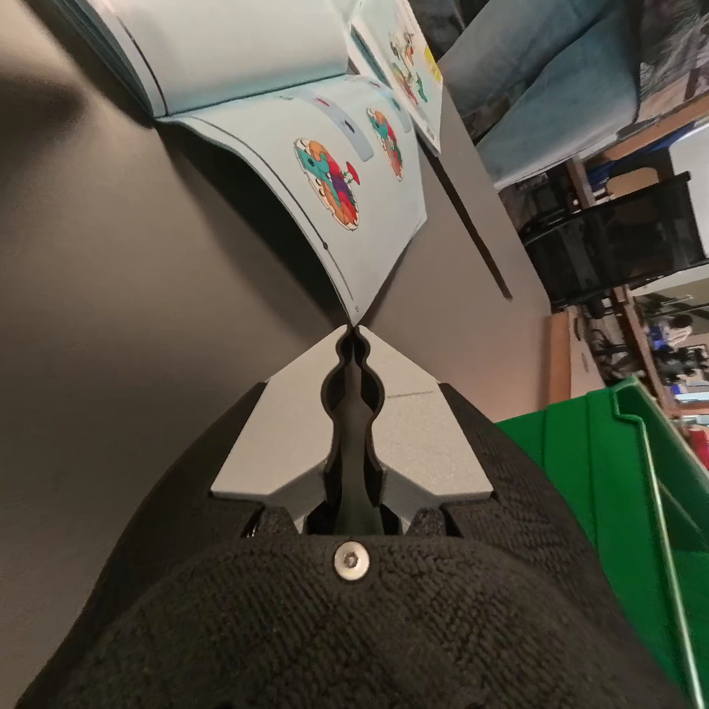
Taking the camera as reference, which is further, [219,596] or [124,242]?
[124,242]

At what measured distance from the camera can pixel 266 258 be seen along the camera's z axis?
0.14 metres

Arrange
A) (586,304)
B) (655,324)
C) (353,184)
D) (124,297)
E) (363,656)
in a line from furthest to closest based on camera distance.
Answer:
1. (655,324)
2. (586,304)
3. (353,184)
4. (124,297)
5. (363,656)

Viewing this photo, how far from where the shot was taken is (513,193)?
3.39m

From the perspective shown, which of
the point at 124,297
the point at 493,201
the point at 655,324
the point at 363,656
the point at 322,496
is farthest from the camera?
the point at 655,324

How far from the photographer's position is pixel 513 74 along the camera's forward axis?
2.353 feet

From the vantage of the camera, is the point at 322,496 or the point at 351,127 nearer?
the point at 322,496

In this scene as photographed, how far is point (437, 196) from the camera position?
289 mm

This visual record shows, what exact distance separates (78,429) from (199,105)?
0.460 ft

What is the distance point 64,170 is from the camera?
9.5 cm

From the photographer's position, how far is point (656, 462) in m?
0.21

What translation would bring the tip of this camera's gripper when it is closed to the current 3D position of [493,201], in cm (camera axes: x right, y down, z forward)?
(19.4, -20.0, 26.1)

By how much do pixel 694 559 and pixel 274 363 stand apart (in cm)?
36.8

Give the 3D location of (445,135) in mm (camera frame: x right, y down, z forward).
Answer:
(106, -253, 344)

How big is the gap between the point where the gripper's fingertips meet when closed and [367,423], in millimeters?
52

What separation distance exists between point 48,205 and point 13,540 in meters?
0.09

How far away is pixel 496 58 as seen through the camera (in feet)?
2.28

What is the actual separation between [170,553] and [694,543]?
377 mm

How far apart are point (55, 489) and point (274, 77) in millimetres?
211

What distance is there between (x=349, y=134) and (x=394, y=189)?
0.04m

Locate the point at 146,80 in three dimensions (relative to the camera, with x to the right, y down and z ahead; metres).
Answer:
(-0.079, -0.104, 0.113)

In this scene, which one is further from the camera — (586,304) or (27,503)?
(586,304)

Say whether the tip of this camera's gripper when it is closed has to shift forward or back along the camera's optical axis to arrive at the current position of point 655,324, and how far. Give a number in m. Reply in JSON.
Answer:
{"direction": "forward", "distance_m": 2.941}

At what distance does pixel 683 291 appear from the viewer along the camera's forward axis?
4.92 meters

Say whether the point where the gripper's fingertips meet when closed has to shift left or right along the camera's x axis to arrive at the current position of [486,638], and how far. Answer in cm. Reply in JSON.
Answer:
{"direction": "right", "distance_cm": 1.9}

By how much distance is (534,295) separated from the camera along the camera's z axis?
1.479 ft

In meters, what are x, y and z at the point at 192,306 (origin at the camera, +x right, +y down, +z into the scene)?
(-0.061, -0.018, 0.112)
